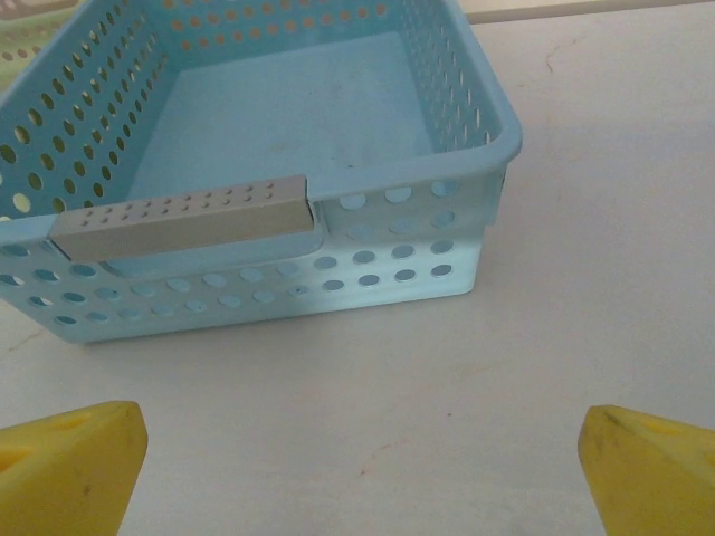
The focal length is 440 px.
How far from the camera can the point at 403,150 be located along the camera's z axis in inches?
10.07

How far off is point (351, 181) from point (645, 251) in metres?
0.147

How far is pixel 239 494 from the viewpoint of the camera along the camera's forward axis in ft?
0.510

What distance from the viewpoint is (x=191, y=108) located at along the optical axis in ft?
1.076

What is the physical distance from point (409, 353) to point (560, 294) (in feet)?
0.228

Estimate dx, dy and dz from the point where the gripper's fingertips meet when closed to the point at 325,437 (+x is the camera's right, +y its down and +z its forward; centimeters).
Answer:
(-1.2, 3.0, 7.0)

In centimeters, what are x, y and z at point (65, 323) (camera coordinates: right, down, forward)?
(-12.6, 2.4, 18.9)

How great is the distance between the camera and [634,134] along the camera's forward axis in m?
0.243

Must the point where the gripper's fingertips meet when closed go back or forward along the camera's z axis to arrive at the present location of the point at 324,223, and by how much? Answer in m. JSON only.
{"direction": "forward", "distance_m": 0.045}

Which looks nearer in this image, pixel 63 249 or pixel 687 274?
pixel 63 249

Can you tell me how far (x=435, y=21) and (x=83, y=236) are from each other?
0.615 ft

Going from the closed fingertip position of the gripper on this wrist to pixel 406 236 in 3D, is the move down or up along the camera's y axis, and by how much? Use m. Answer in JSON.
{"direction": "up", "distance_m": 0.044}

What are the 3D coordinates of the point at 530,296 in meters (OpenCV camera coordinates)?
(0.075, 0.012, 0.188)

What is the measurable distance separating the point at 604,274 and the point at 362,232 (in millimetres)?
115

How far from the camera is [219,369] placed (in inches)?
7.43

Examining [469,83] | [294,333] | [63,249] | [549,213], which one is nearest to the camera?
[63,249]

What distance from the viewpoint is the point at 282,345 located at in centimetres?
19.1

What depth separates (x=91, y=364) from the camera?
0.659ft

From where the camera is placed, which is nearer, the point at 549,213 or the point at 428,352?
the point at 428,352

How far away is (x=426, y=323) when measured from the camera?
187 mm

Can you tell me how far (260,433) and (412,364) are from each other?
0.213ft

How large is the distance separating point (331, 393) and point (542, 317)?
0.301 feet

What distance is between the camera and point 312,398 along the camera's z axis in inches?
6.85

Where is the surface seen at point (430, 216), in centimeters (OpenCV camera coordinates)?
(2.4, -1.7, 14.2)

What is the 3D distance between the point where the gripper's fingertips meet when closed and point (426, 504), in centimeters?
7.1

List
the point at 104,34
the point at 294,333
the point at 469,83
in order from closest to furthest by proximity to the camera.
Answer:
the point at 469,83 → the point at 294,333 → the point at 104,34

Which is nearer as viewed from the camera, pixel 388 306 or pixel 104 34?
pixel 388 306
